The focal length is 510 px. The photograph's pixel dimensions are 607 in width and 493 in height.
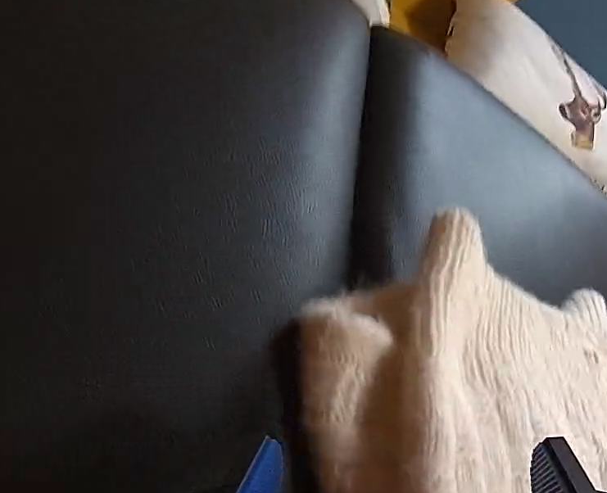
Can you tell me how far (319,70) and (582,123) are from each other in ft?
2.15

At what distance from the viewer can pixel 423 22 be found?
84.3 centimetres

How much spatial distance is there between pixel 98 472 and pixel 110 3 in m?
0.23

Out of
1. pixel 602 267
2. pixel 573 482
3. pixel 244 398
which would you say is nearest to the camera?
pixel 573 482

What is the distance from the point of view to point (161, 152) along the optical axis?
209 millimetres

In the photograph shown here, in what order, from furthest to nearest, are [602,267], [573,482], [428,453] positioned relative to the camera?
[602,267] > [428,453] > [573,482]

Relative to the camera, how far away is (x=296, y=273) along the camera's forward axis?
216mm

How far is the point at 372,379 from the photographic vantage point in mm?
166

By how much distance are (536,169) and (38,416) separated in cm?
38.8

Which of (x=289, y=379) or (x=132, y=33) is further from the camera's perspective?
(x=132, y=33)

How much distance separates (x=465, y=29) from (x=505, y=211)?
0.53m

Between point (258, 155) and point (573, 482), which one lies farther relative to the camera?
point (258, 155)

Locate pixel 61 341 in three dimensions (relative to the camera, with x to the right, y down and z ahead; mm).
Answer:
(-82, 28, 153)

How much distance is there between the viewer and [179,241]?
194 millimetres

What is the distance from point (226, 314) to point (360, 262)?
7.9cm

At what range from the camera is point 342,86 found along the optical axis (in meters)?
0.30

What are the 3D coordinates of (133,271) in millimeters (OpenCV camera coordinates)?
(-63, 8, 178)

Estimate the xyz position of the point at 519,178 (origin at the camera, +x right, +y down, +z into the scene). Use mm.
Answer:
(162, -55, 358)

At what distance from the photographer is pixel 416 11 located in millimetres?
835

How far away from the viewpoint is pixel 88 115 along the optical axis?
20.1 cm

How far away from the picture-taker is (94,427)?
14.5 cm

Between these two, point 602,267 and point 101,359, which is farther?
point 602,267

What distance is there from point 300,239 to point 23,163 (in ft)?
0.41
